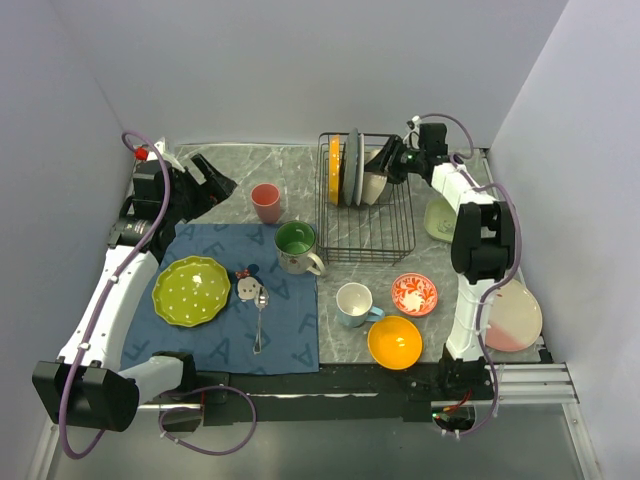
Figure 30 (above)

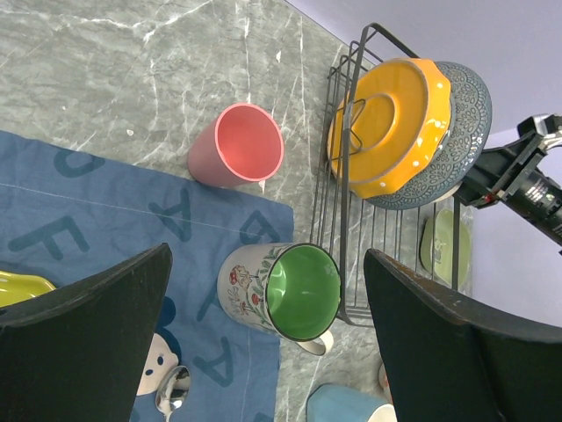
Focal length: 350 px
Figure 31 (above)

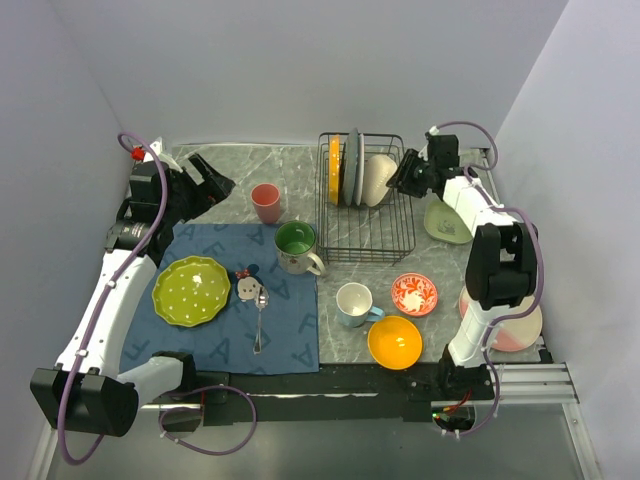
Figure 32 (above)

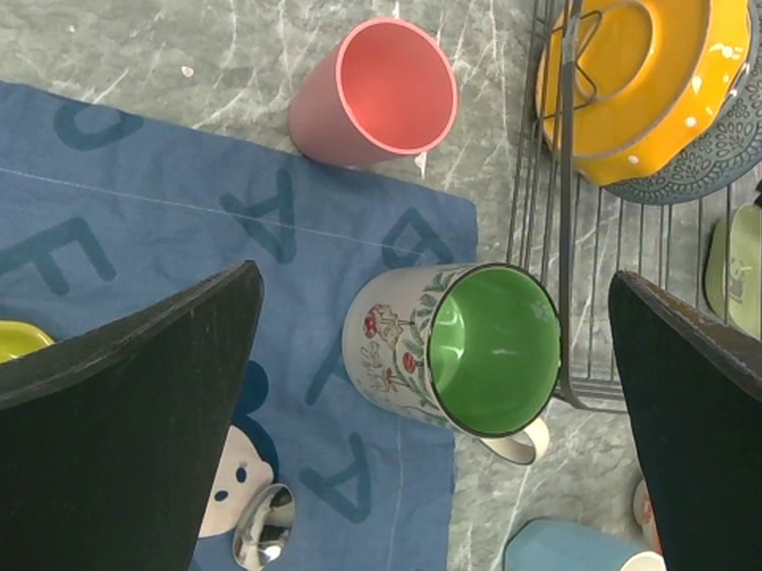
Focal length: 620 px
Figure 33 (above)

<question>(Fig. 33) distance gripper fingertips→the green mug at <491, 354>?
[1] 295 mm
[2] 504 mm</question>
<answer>[1] 295 mm</answer>
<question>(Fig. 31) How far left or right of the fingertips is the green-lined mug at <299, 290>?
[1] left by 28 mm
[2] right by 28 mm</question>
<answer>[2] right by 28 mm</answer>
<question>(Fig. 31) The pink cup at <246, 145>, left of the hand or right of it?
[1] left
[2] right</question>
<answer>[1] left</answer>
